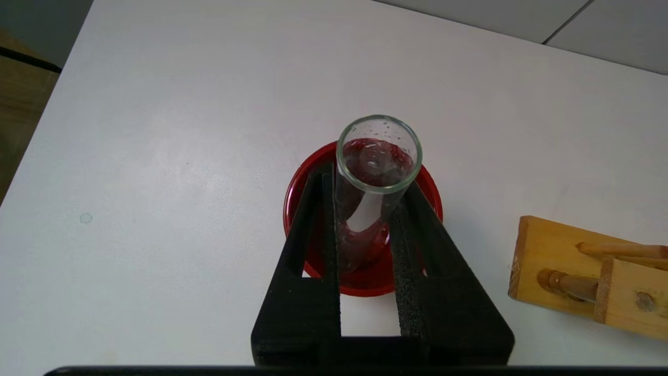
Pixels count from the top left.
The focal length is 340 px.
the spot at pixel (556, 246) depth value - 25.1 cm
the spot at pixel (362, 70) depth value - 28.9 cm
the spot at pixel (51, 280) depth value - 24.8 cm
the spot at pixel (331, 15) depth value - 29.8 cm
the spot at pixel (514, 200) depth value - 27.2 cm
